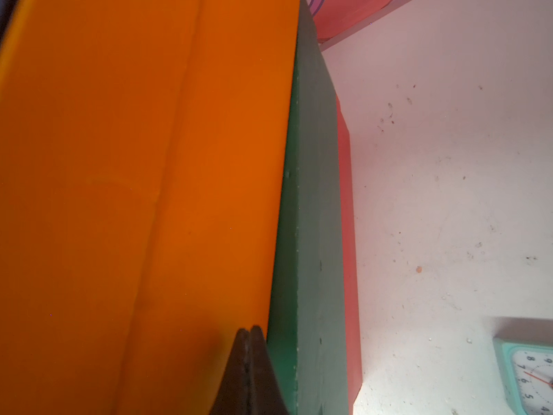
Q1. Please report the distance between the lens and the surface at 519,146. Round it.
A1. about 0.30 m

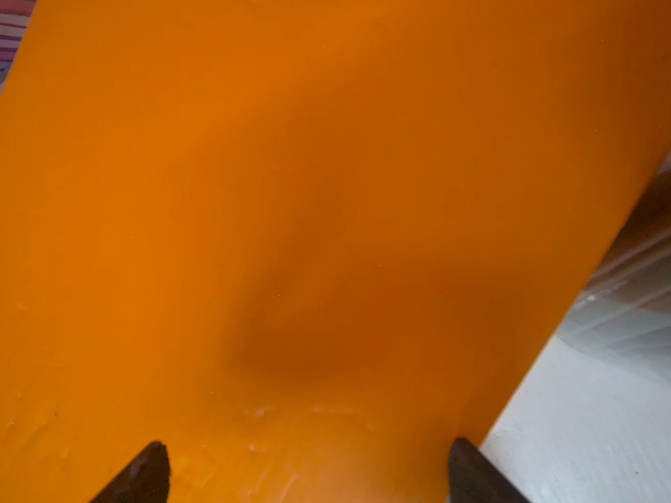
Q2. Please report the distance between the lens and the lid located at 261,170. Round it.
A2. about 0.13 m

